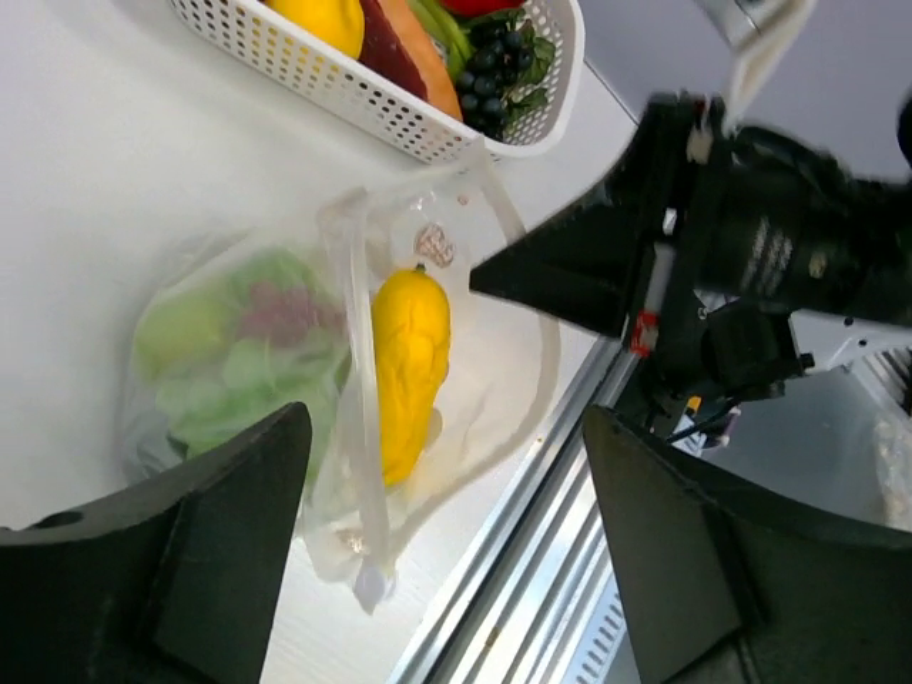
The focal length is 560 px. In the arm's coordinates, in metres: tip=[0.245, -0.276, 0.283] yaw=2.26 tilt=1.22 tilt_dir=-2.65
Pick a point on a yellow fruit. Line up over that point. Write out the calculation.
Yellow fruit: at (409, 364)
Going straight down, the gripper lands at: (267, 478)
Offset right in the image ≈ 0.042 m
Offset up in the image ≈ 0.052 m
Image right, in the arm's axes = (cos(yaw), sin(yaw)) = (cos(2.26), sin(2.26)) = (-0.636, 0.772)
Image up, in the arm's axes = (-sin(yaw), cos(yaw)) = (-0.772, -0.636)
Move = offset right × image right + offset up × image up = 0.042 × (-0.636, 0.772) + 0.052 × (-0.772, -0.636) = (-0.067, -0.001) m
Target = tip + move = (0.245, -0.276) + (-0.067, -0.001) = (0.178, -0.277) m
Length of the move = √((-0.067)² + (-0.001)²) = 0.067 m
Already lined up (within 0.02 m)? 0.067 ≥ 0.02, so no
